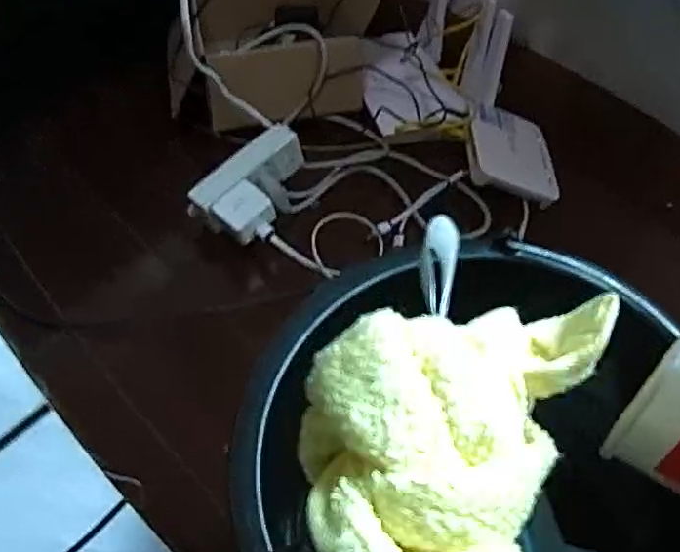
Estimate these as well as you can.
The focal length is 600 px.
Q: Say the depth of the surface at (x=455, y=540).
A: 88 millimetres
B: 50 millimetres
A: A
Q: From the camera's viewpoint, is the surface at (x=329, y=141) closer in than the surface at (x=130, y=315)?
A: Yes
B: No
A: B
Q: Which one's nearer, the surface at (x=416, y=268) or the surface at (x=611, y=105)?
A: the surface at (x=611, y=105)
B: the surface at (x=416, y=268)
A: B
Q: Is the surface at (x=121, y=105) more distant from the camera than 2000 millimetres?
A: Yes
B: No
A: B
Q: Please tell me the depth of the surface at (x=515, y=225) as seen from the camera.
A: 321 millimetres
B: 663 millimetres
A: B
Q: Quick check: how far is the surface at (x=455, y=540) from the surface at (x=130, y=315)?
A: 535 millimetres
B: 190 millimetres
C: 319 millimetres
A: A
